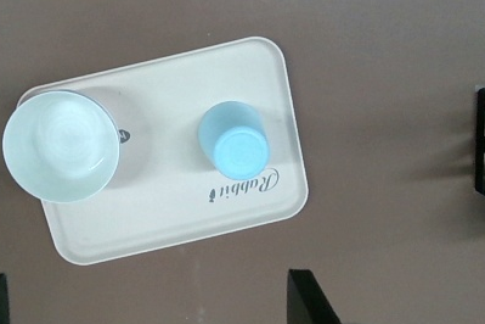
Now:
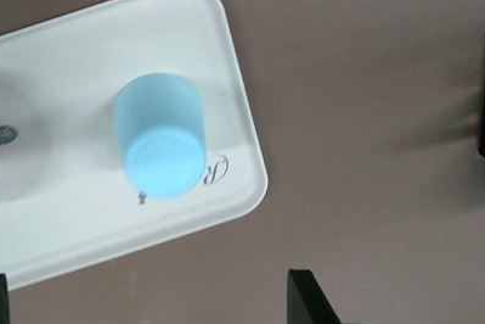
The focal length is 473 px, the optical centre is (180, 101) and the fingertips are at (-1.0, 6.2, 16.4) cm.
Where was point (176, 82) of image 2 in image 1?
[247, 107]
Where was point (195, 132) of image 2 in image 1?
[262, 134]
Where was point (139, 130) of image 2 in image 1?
[225, 129]
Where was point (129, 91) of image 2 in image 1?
[214, 111]
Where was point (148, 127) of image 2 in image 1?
[232, 126]
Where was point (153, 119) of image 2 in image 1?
[235, 123]
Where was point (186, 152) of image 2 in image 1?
[257, 146]
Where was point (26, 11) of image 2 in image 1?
[151, 50]
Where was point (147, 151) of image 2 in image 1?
[231, 142]
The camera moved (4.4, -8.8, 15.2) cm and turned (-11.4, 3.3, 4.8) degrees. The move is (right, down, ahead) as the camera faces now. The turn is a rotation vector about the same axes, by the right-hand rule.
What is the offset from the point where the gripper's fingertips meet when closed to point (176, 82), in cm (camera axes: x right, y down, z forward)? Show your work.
In image 1: (247, 107)
Lens distortion: small
With the camera's turn undone = (247, 107) rotated by (11.4, -3.3, -4.8) degrees = (217, 8)
Shift in y = 8 - 82 = -74 px
Pixels from centre = 8 - 101 = -93 px
Depth = (focal length * move down - pixels from centre * move ahead) / shift = (473 * (-8.8) - (-93) * 15.2) / (-74) = (-4162.4 - (-1413.6)) / (-74) = -2748.8 / (-74) = 37.1 cm
Right of the camera = (x - centre x) * depth / focal length = (176 - 180) * 37.1 / 473 = -0.3 cm
Down from the camera = (y - centre y) * depth / focal length = (82 - 101) * 37.1 / 473 = -1.5 cm
From the fingertips = (right, down, depth) - fingertips = (-0.3, -1.5, 37.1) - (-1.0, 6.2, 16.4) = (0.7, -7.7, 20.7) cm
Would the fingertips close on that exact spot? no
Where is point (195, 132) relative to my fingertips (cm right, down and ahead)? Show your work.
In image 1: (262, 134)
Lens distortion: small
With the camera's turn undone = (262, 134) rotated by (11.4, -3.3, -4.8) degrees = (233, 34)
Shift in y = 34 - 132 = -98 px
Pixels from centre = 34 - 101 = -67 px
Depth = (focal length * move down - pixels from centre * move ahead) / shift = (473 * (-8.8) - (-67) * 15.2) / (-98) = (-4162.4 - (-1018.4)) / (-98) = -3144 / (-98) = 32.1 cm
Right of the camera = (x - centre x) * depth / focal length = (195 - 180) * 32.1 / 473 = 1.0 cm
Down from the camera = (y - centre y) * depth / focal length = (132 - 101) * 32.1 / 473 = 2.1 cm
From the fingertips = (right, down, depth) - fingertips = (1.0, 2.1, 32.1) - (-1.0, 6.2, 16.4) = (2.0, -4.1, 15.7) cm
Would the fingertips close on that exact spot? no
